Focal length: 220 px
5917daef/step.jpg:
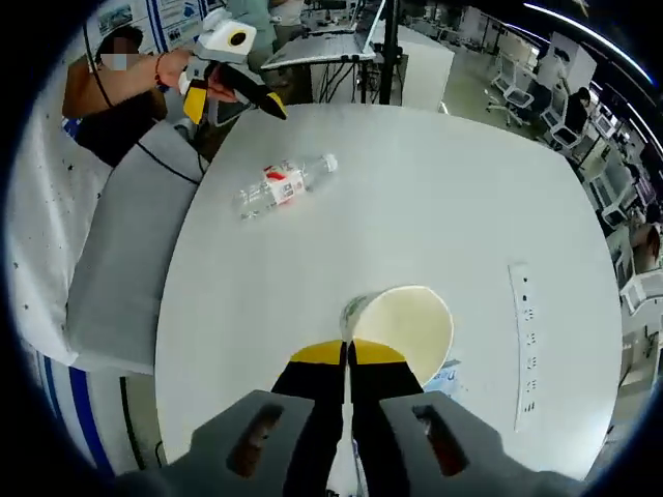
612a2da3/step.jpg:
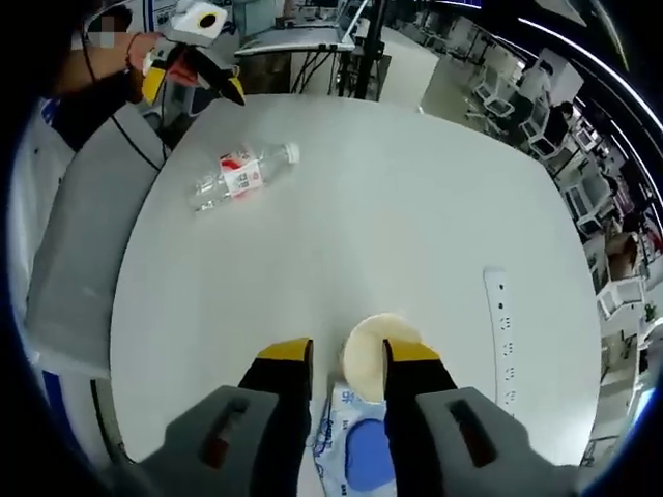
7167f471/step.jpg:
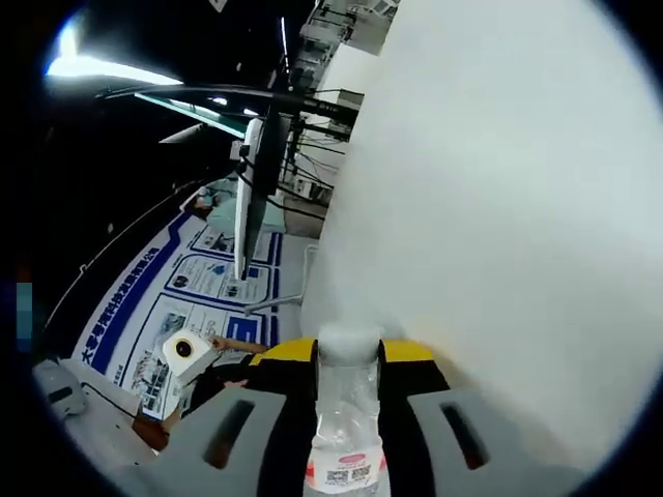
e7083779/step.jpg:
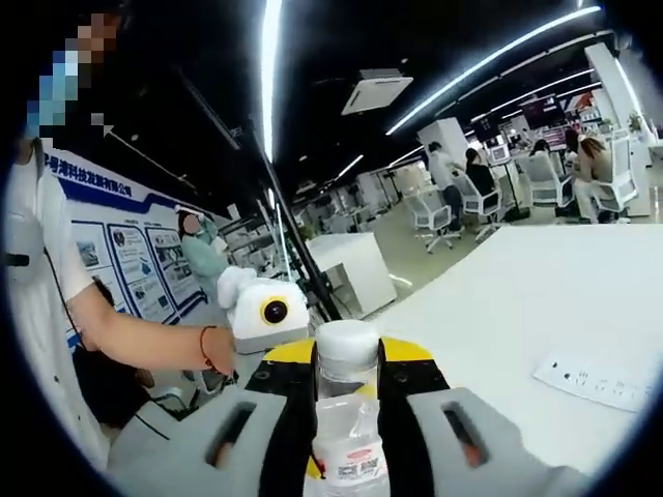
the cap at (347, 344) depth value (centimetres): 9.7
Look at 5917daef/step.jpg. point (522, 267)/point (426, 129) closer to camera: point (522, 267)
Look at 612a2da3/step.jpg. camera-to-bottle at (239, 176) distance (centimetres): 25.5
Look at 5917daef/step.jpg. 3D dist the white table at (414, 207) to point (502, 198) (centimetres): 21.6
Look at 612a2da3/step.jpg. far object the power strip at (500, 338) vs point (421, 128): point (421, 128)
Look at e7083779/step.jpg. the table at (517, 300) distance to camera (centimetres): 36.1
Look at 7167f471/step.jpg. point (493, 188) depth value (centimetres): 7.9
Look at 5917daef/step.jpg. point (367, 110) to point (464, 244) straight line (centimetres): 39.8
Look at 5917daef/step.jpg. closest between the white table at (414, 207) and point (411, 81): white table at (414, 207)
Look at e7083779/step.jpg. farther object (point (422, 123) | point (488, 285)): point (422, 123)
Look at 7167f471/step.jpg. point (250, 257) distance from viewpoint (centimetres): 39.9
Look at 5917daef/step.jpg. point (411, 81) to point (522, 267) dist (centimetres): 187.4
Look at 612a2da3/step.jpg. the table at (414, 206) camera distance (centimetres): 32.8
